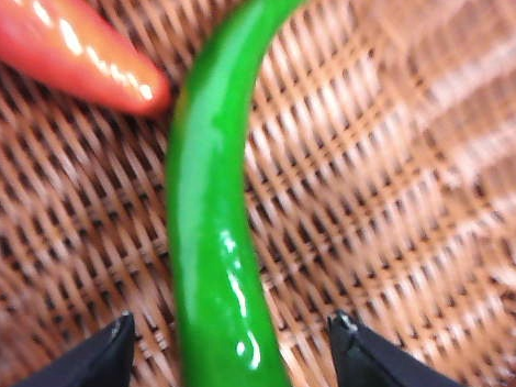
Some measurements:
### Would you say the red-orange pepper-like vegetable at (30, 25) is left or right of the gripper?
left

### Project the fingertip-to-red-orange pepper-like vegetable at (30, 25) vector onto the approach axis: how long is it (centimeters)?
2.1

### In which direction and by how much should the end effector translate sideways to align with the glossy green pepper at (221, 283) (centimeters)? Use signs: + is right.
-0.3

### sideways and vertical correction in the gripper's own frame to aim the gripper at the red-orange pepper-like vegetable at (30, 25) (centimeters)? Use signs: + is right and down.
-5.1, -7.5

